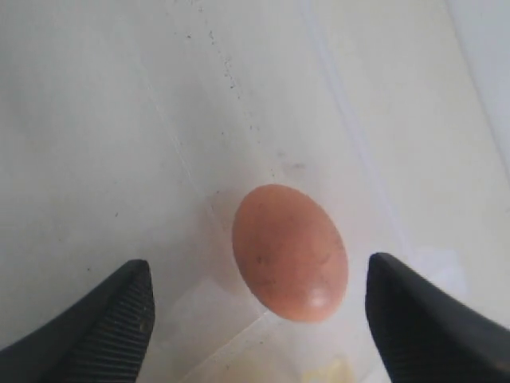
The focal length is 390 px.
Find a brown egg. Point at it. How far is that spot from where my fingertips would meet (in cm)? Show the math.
Where the fingertips would meet: at (258, 287), depth ≈ 12.0 cm
Brown egg: at (289, 251), depth ≈ 14.8 cm
Forward = object depth - fingertip depth = 14.8 - 12.0 = 2.8 cm
Right of the fingertips ≈ 1.2 cm
Down from the fingertips ≈ -0.6 cm
Total distance = √(forward² + right² + down²) = √(2.8² + 1.2² + (-0.6)²) = 3.1 cm
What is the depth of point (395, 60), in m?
0.252
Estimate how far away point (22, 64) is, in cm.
14.9
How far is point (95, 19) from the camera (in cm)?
16.3
